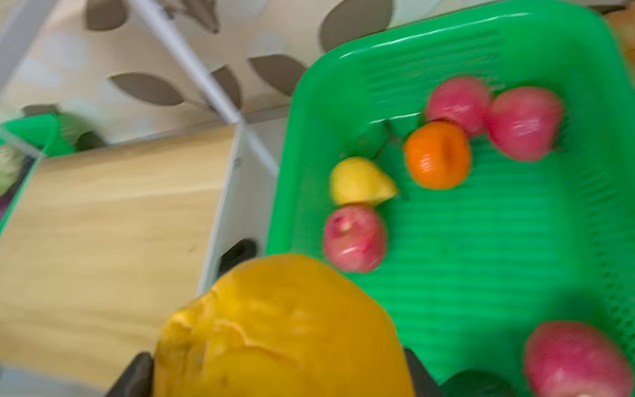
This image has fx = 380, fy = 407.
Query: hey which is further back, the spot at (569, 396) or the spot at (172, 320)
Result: spot at (569, 396)
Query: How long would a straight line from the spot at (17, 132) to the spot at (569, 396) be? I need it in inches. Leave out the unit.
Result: 33.8
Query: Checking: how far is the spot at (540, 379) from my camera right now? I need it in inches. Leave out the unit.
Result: 10.8
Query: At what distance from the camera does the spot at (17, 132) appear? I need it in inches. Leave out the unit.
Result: 25.9
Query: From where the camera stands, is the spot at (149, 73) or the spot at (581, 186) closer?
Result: spot at (581, 186)
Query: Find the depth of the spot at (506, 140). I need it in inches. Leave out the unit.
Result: 14.1
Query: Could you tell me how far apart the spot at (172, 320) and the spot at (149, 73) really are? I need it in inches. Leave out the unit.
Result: 21.1
